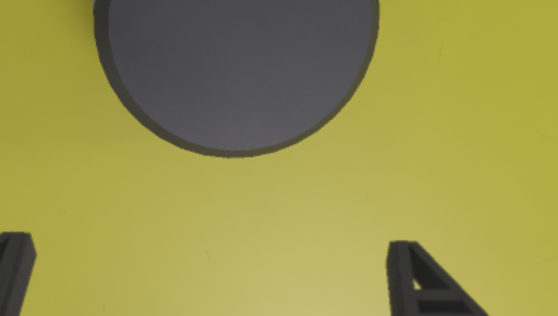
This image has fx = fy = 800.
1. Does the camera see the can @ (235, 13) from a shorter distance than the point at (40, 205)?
yes
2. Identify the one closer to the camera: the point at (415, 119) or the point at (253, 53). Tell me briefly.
The point at (253, 53).
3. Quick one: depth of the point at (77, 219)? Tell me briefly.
278 mm from the camera.
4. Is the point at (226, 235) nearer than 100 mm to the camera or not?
no
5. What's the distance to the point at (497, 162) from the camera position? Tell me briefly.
About 306 mm.
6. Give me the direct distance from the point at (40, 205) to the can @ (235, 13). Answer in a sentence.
My estimate is 99 mm.
